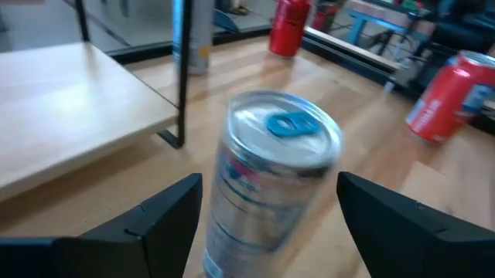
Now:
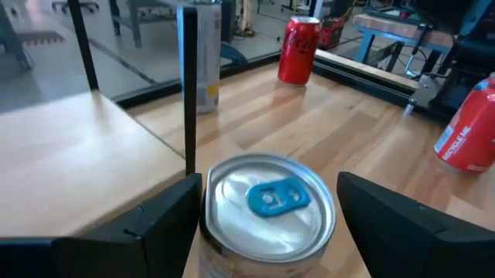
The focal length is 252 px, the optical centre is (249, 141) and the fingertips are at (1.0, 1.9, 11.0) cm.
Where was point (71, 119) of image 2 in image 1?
[59, 65]
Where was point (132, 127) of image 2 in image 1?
[126, 78]
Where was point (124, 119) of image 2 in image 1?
[118, 70]
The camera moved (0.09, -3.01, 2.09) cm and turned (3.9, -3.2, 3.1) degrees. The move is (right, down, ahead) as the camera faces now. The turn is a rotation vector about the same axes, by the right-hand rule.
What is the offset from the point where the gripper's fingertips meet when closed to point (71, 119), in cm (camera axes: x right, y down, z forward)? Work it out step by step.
Same point in image 1: (59, 65)
Lens distortion: small
Corrected for the turn = (59, 65) rotated by (-3.9, 3.2, -3.1) degrees = (80, 95)
Parallax in y = 95 - 119 = -24 px
Pixels from centre = 95 - 141 = -46 px
Depth = (focal length · move down - pixels from centre · move ahead) / parallax = (252 · (-3.01) - (-46) · 2.09) / (-24) = (-758.52 - (-96.14)) / (-24) = -662.38 / (-24) = 27.6 cm
Right of the camera ≈ -19.8 cm
Down from the camera ≈ -2.4 cm
Offset = (right, down, depth) - fingertips = (-19.8, -2.4, 27.6) - (1.0, 1.9, 11.0) = (-20.8, -4.3, 16.6) cm
Between the fingers? no
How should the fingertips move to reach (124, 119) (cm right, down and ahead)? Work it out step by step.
Same point in image 1: (118, 70)
Lens distortion: small
Corrected for the turn = (118, 70) rotated by (-3.9, 3.2, -3.1) degrees = (134, 96)
Parallax in y = 96 - 119 = -23 px
Pixels from centre = 96 - 141 = -45 px
Depth = (focal length · move down - pixels from centre · move ahead) / parallax = (252 · (-3.01) - (-45) · 2.09) / (-23) = (-758.52 - (-94.05)) / (-23) = -664.47 / (-23) = 28.9 cm
Right of the camera = (x - centre x) · depth / focal length = (124 - 249) · 28.9 / 252 = -14.3 cm
Down from the camera = (y - centre y) · depth / focal length = (119 - 141) · 28.9 / 252 = -2.5 cm
Offset = (right, down, depth) - fingertips = (-14.3, -2.5, 28.9) - (1.0, 1.9, 11.0) = (-15.3, -4.4, 17.9) cm
Between the fingers? no
